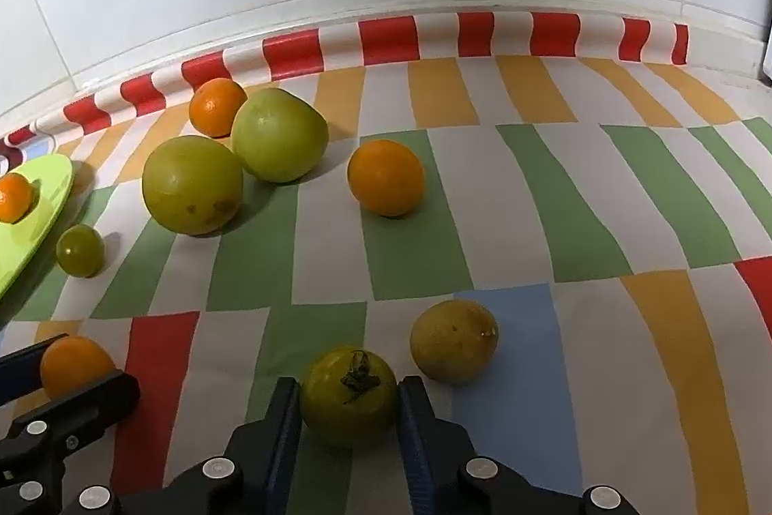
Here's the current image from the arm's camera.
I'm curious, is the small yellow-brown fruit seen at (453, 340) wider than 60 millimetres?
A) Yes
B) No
B
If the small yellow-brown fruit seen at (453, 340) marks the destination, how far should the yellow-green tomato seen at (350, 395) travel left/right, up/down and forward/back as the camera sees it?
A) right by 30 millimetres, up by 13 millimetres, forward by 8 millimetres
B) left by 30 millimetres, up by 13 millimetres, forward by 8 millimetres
A
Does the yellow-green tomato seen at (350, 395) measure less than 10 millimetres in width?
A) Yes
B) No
B
